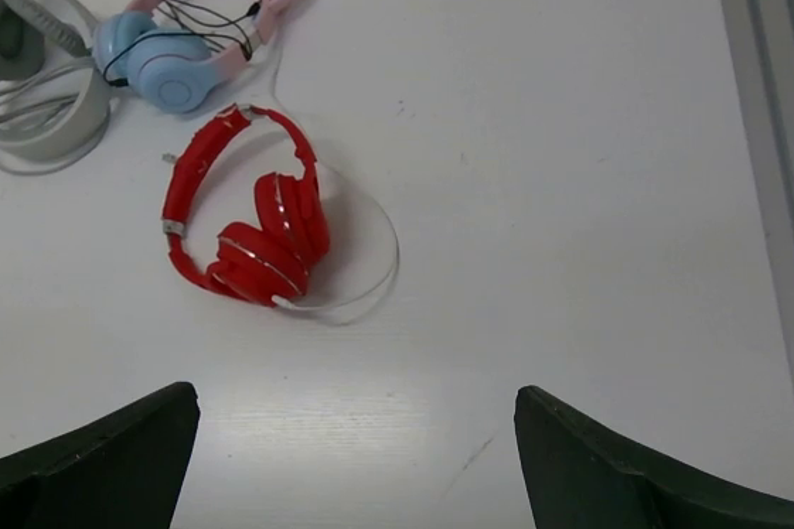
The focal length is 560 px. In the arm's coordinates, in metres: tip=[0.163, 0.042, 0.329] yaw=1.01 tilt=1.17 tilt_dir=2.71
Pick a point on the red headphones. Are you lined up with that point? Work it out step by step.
Red headphones: pixel (263, 266)
Going straight down, the gripper lands at: (483, 455)
Error right in the image ≈ -0.164 m
Error up in the image ≈ 0.148 m
Image right, in the arm's axes = (cos(yaw), sin(yaw)) = (cos(1.01), sin(1.01)) = (0.532, 0.847)
Image up, in the arm's axes = (-sin(yaw), cos(yaw)) = (-0.847, 0.532)
Move = error right · image right + error up · image up = -0.164 · (0.532, 0.847) + 0.148 · (-0.847, 0.532) = (-0.213, -0.060) m
Target = tip + move = (0.163, 0.042) + (-0.213, -0.060) = (-0.050, -0.018) m
Length of the move = √((-0.213)² + (-0.060)²) = 0.221 m
Lined up (within 0.02 m)? 0.221 ≥ 0.02, so no
